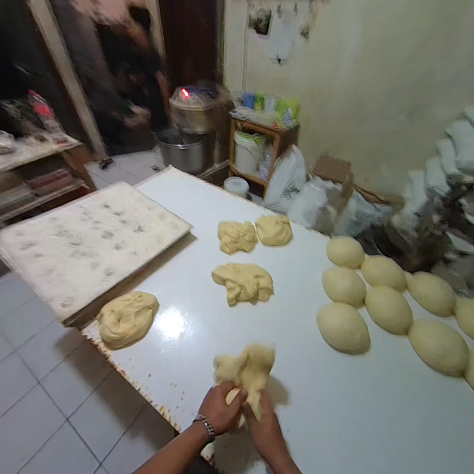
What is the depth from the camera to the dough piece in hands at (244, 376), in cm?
54.1
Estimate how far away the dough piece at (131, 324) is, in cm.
71.7
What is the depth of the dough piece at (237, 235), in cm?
100.4
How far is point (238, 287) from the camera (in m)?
0.799
